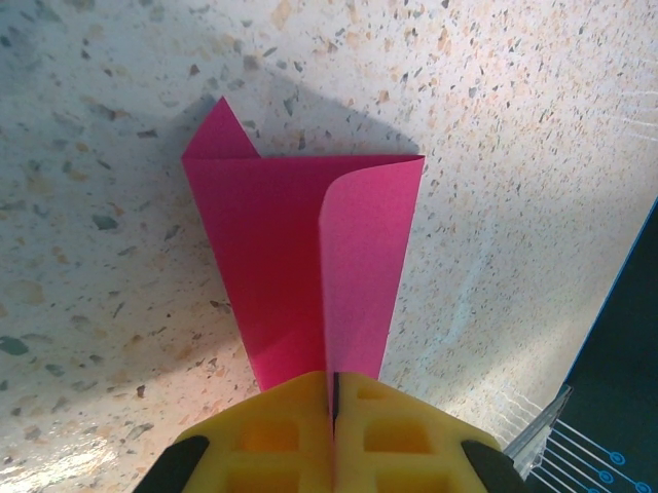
1. What's the camera depth reading for the paper plane at (308,258) in cm? Leave out the unit.
9
2. vertical gripper-frame offset to the paper plane at (308,258) in cm? Leave out the unit. Count up as positive.
+3
